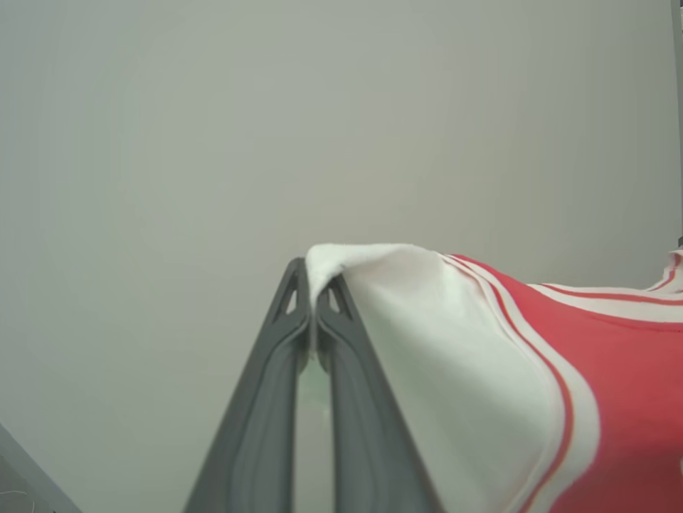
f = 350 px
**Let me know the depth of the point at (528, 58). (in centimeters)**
47.0

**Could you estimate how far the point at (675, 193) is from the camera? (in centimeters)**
62.8

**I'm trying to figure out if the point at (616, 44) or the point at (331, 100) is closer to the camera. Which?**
point at (331, 100)

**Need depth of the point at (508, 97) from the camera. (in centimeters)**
47.5

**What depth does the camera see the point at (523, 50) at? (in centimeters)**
46.3

